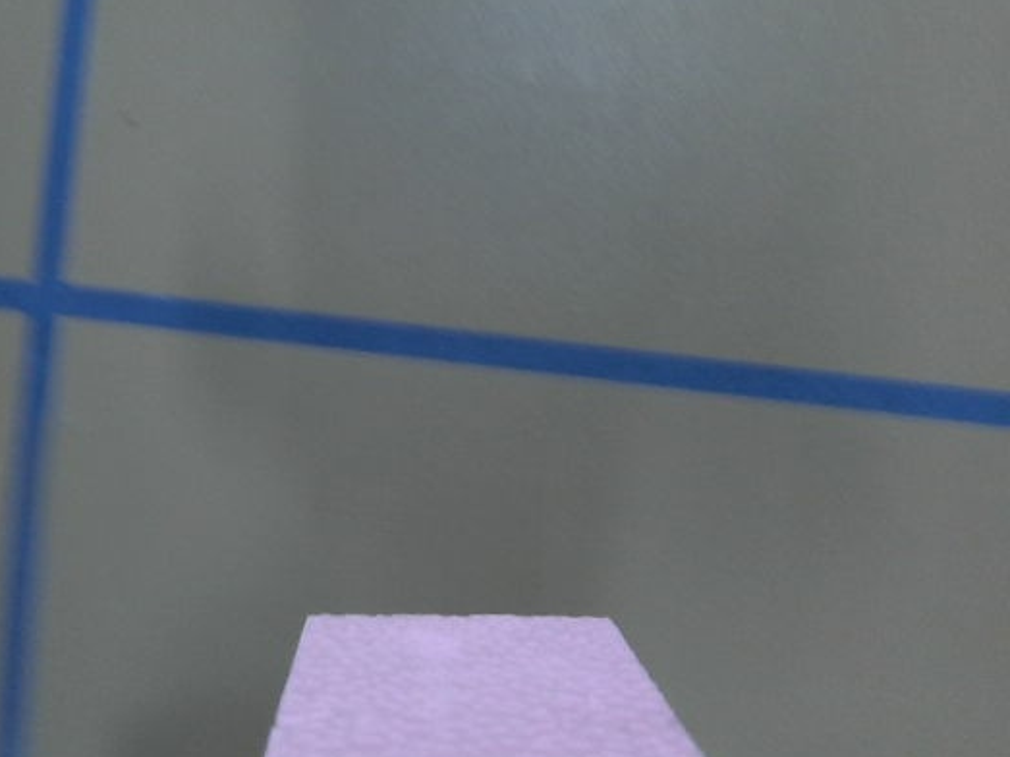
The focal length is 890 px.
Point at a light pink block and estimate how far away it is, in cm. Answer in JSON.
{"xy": [427, 728], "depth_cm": 10.0}
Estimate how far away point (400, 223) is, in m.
0.264
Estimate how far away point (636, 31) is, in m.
0.260
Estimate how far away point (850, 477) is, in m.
0.255
